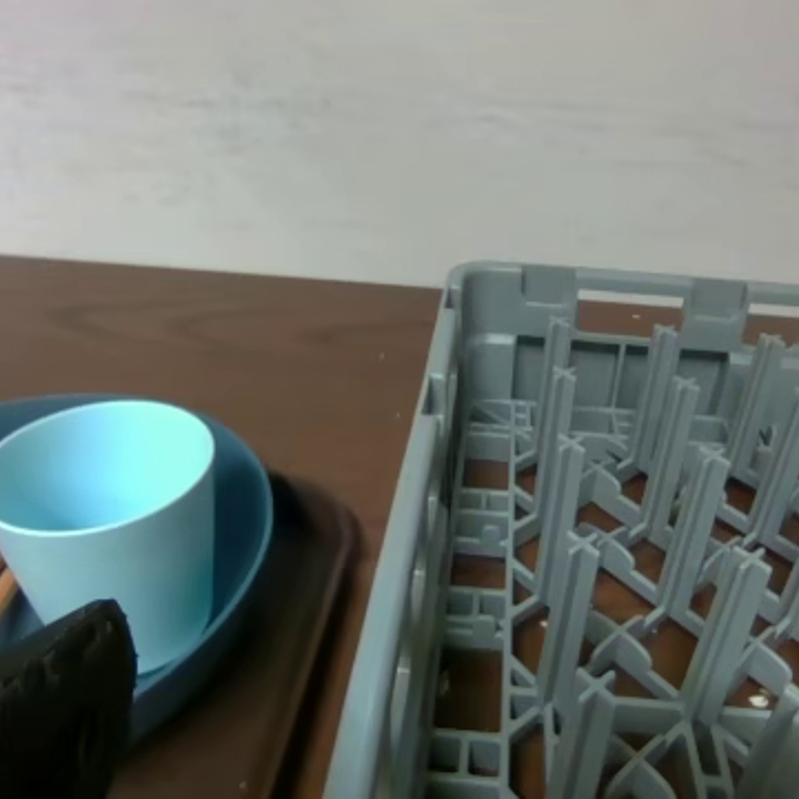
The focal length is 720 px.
Prompt: In your own frame, how far and which ways do you need to move to touch the brown tray at [214, 755]?
Response: Left by 8.7 cm, down by 14.3 cm, forward by 10.0 cm.

Prompt: how far is the hand from the light blue cup at [89, 487] at the finger tips
Response: ~23.5 cm.

